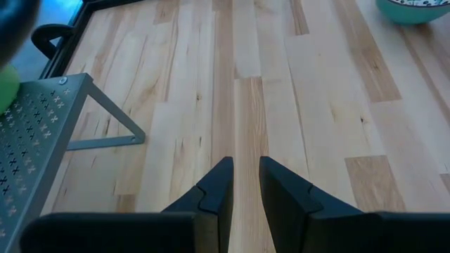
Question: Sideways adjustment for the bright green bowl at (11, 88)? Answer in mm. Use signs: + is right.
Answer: -230

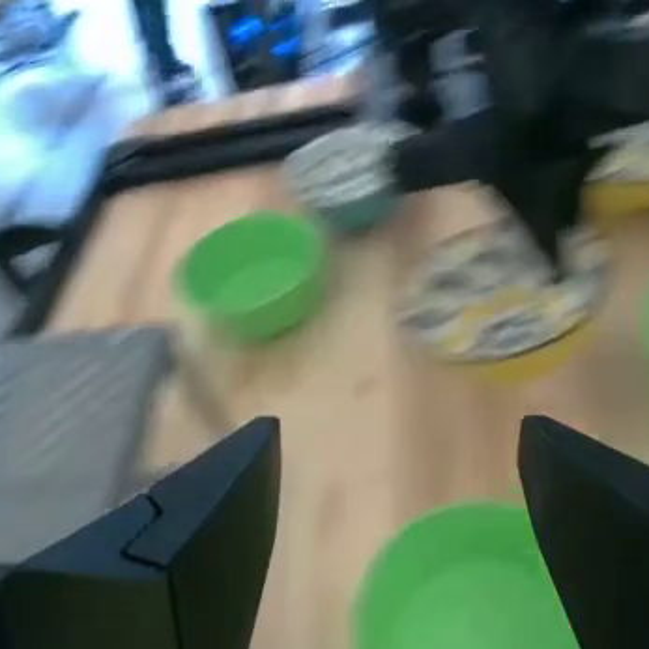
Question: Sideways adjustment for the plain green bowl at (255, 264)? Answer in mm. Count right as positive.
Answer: -94

